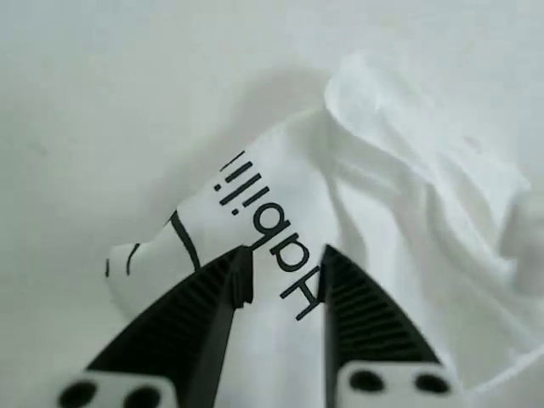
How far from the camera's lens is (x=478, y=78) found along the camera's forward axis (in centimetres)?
17.3

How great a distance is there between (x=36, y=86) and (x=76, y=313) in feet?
0.369

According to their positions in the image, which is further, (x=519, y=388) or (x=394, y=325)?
(x=519, y=388)

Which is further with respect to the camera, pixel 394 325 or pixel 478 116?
pixel 478 116

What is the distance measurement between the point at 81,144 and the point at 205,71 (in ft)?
0.228

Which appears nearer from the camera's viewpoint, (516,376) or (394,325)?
(394,325)

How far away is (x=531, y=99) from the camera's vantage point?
6.80 inches

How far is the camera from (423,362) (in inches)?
3.11

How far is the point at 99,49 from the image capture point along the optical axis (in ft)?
0.593

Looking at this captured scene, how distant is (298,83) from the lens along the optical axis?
6.99 inches

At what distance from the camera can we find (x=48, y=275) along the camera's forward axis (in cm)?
19.2

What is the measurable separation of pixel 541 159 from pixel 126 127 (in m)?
0.193

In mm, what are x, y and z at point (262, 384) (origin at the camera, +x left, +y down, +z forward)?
(5, 87, 186)

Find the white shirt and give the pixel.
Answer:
(280, 204)

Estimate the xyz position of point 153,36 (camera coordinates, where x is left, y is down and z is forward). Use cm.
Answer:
(5.5, -7.8, 17.9)

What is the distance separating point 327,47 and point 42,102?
138mm

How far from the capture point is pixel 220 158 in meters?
0.183

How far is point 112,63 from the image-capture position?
181mm
